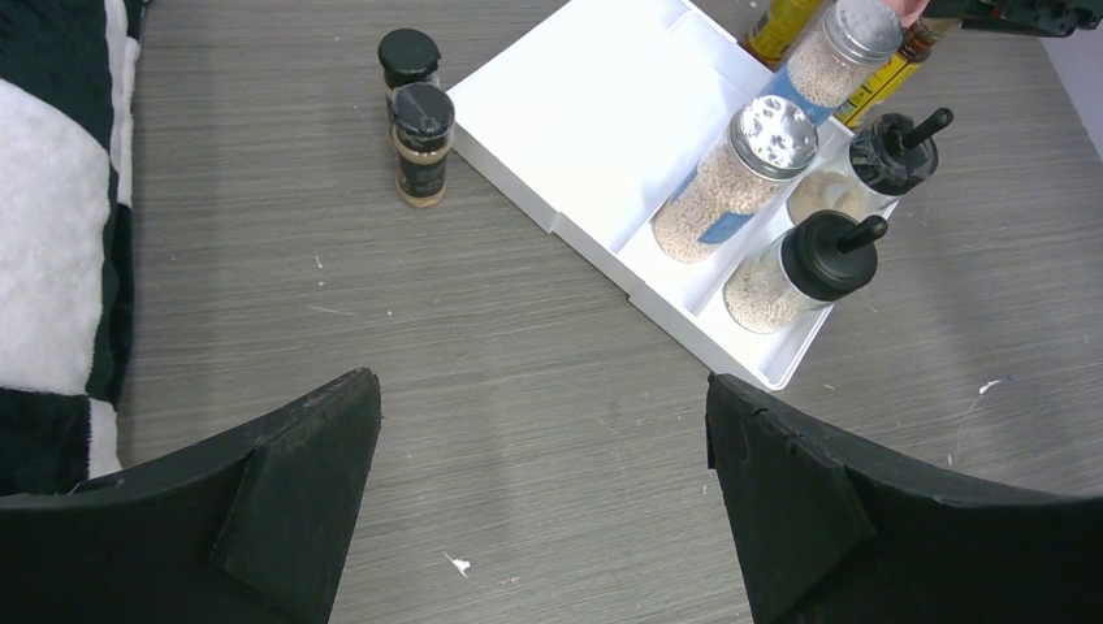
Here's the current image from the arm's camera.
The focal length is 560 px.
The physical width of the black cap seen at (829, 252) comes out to 65 mm.
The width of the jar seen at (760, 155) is 54 mm.
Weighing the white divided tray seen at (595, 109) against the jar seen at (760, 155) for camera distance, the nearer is the jar.
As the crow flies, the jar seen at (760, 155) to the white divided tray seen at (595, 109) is 210 mm.
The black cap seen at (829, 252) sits 381 mm from the camera.
